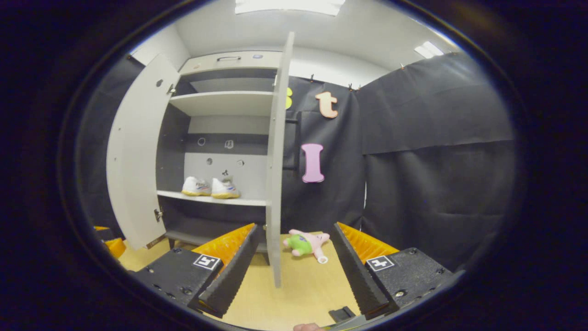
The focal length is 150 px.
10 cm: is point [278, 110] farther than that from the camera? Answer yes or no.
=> yes
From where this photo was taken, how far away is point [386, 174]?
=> Point [386, 174] sits about 86.2 cm away.
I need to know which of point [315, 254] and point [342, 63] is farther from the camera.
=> Point [342, 63] is farther.
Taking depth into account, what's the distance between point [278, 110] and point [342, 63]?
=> Roughly 155.6 cm.
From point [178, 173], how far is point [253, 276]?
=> Around 65.4 cm.
